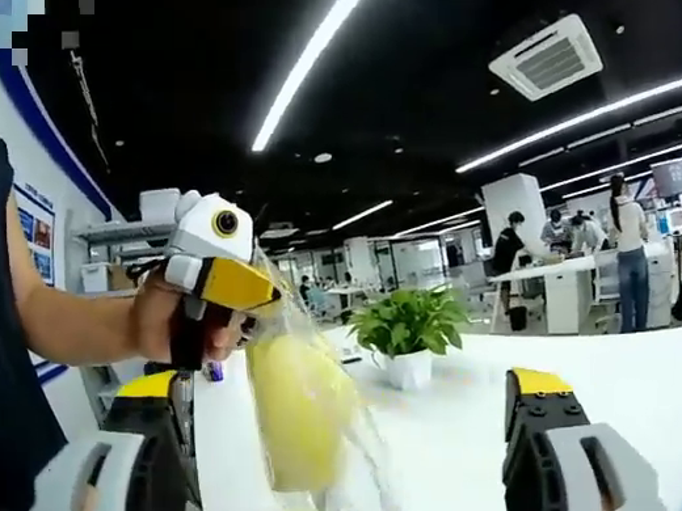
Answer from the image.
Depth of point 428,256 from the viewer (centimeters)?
559.6 cm
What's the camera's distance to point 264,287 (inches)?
5.3 in
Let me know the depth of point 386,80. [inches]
81.3 in
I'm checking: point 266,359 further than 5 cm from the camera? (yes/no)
Yes
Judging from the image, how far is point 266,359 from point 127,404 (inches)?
2.5 in
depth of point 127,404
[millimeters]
66 mm
